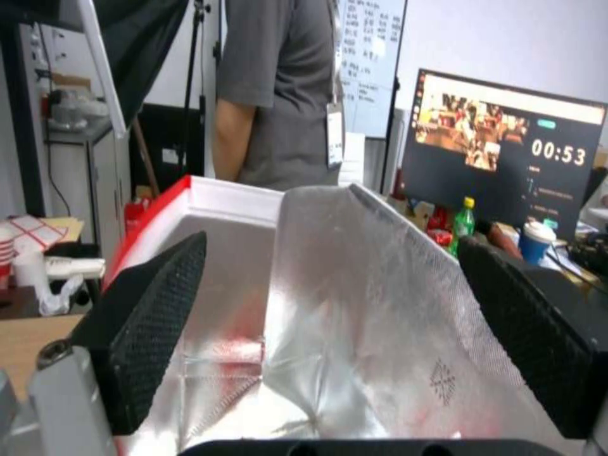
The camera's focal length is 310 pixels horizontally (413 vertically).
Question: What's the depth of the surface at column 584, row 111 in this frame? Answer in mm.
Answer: 1008 mm

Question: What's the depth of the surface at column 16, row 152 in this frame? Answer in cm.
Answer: 98.2 cm

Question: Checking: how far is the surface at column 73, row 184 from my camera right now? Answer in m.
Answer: 1.425 m

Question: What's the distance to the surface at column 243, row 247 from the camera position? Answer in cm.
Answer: 36.7 cm

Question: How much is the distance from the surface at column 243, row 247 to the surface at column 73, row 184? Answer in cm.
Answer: 147.8 cm

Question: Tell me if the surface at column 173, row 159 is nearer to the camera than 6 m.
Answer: Yes

